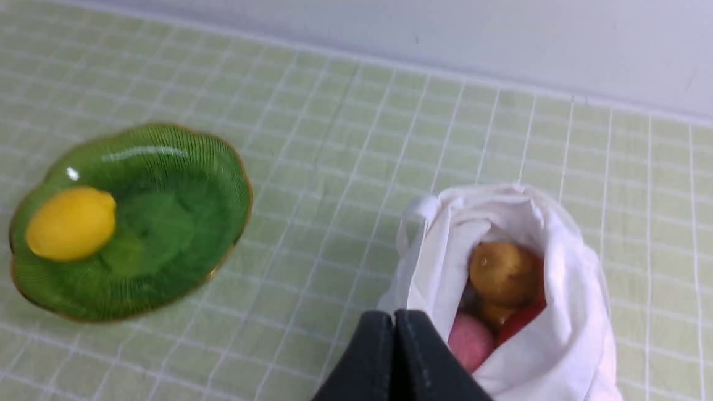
[request] what depth is the surface at (234, 36) at
A: 368 mm
B: 810 mm
C: 248 mm
D: 546 mm
[reply] B
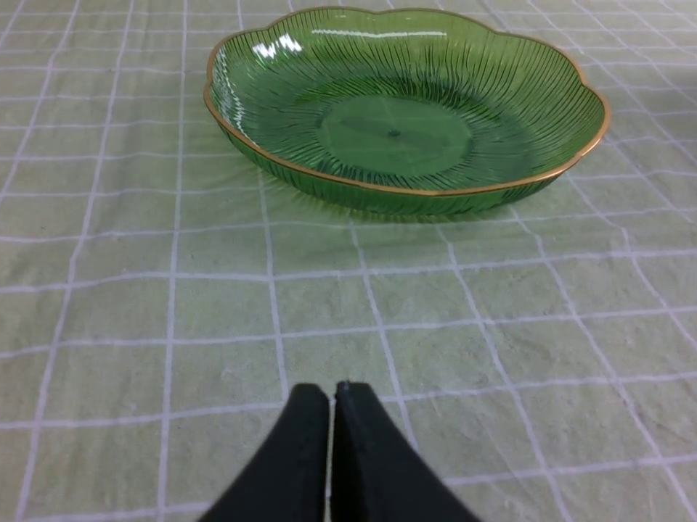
[request] what depth is the surface at (465, 467) at
A: 255 mm
B: 124 mm
C: 60 mm
D: 29 mm
[reply] A
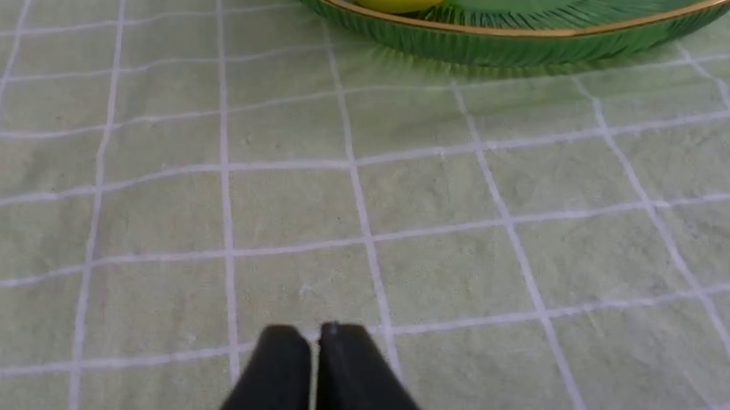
[request] what depth is the surface at (233, 180) at
A: 164 mm
B: 323 mm
[reply] B
